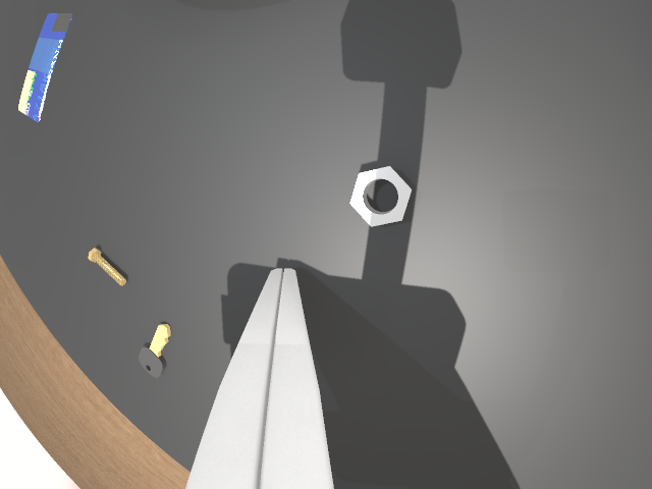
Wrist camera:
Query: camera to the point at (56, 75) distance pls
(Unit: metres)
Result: 0.161 metres or so.
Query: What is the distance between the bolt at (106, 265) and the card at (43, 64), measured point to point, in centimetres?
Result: Around 17.6 centimetres, point to point.
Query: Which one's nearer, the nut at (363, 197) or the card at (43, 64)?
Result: The nut, I think.
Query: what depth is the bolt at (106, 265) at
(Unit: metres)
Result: It's roughly 0.163 metres from the lens.
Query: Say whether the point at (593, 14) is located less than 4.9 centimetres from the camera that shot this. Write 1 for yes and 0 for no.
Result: 0
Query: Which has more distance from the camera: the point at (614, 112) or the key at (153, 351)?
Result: My answer is the key at (153, 351).
